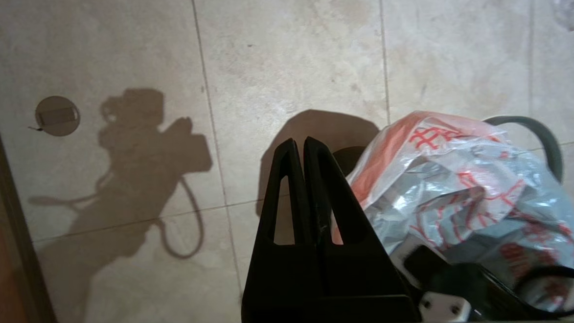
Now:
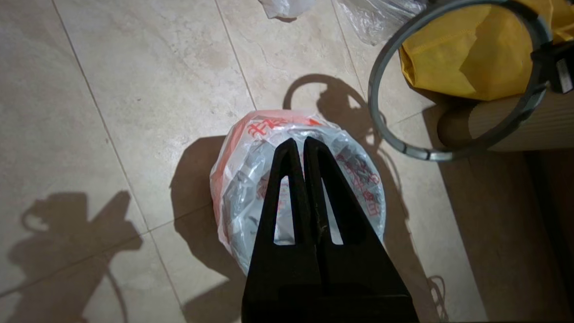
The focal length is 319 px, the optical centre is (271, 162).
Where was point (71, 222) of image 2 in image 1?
[147, 175]
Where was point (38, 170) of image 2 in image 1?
[122, 108]
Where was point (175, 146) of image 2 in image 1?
[279, 113]
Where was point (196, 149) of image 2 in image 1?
[301, 122]
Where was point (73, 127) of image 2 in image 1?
[169, 65]
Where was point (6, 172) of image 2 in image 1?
[89, 102]
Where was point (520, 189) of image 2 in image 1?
out of view
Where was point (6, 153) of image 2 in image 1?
[93, 81]
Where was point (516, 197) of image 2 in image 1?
out of view
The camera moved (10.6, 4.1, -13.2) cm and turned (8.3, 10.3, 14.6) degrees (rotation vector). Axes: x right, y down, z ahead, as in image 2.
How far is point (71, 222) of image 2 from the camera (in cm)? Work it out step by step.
Same point in image 1: (147, 175)
Lens distortion: small
With the camera's turn undone = (147, 175) rotated by (-8.3, -10.3, -14.6) degrees = (86, 268)
Shift in y = 268 - 222 = 46 px
Pixels from centre = 268 - 162 = 106 px
Depth = (focal length * move down - pixels from centre * move ahead) / shift = (319 * 4.1 - 106 * (-13.2)) / 46 = (1307.9 - (-1399.2)) / 46 = 2707.1 / 46 = 58.9 cm
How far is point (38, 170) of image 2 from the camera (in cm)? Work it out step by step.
Same point in image 1: (122, 108)
Lens distortion: small
With the camera's turn undone = (122, 108) rotated by (-8.3, -10.3, -14.6) degrees = (42, 202)
Shift in y = 202 - 170 = 32 px
Pixels from centre = 202 - 162 = 40 px
Depth = (focal length * move down - pixels from centre * move ahead) / shift = (319 * 4.1 - 40 * (-13.2)) / 32 = (1307.9 - (-528)) / 32 = 1835.9 / 32 = 57.4 cm
